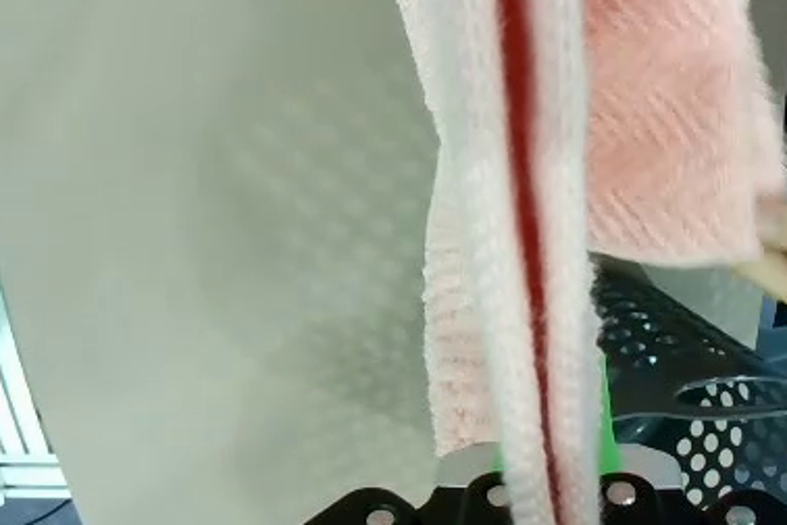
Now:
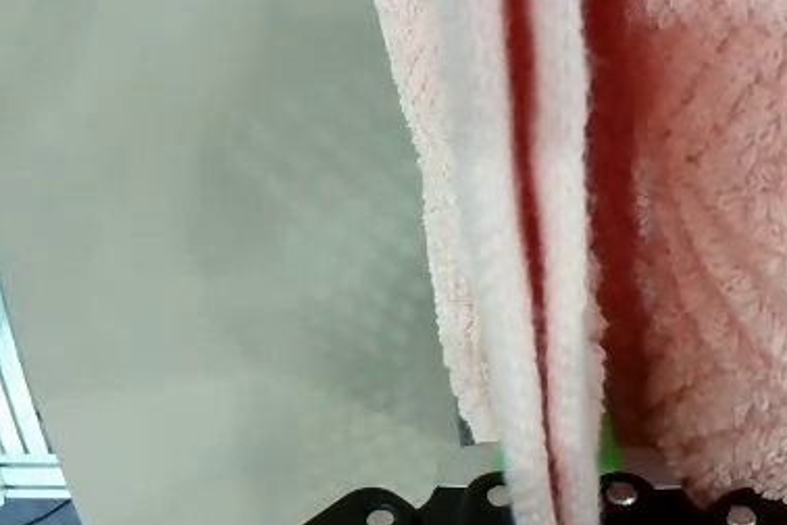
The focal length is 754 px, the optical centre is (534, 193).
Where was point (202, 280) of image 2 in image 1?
[202, 280]
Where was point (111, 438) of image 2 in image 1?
[111, 438]
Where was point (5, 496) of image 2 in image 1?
[5, 496]
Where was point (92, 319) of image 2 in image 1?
[92, 319]
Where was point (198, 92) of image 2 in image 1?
[198, 92]
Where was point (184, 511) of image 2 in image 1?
[184, 511]
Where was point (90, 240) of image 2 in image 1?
[90, 240]
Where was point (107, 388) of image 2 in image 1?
[107, 388]
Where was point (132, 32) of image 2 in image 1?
[132, 32]
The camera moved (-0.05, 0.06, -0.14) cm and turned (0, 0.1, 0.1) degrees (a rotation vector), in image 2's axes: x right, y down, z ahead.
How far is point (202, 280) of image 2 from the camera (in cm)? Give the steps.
Same point in image 1: (202, 280)
Lens distortion: too large to triangulate
Depth ≈ 48.1 cm
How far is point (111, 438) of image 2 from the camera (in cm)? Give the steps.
Same point in image 1: (111, 438)
Lens distortion: too large to triangulate
Depth ≈ 49.4 cm
